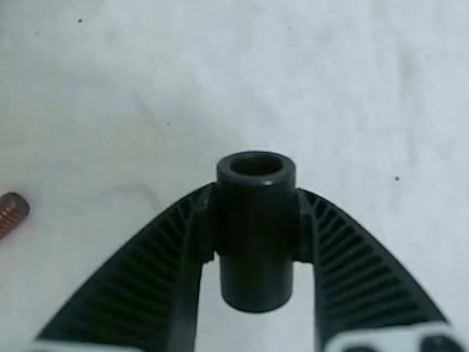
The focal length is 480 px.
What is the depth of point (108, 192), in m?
0.15
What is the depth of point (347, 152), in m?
0.15
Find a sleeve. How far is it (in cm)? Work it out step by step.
Pixel: (256, 233)
Edges: (255, 151), (261, 312)
Size in the image = sqrt((261 - 255)^2 + (312 - 151)^2) = 161 px
True size ≈ 4.1 cm
Depth = focal length * true size / size in the image = 480 * 4.1 / 161 = 12.2 cm
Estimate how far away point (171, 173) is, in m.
0.15
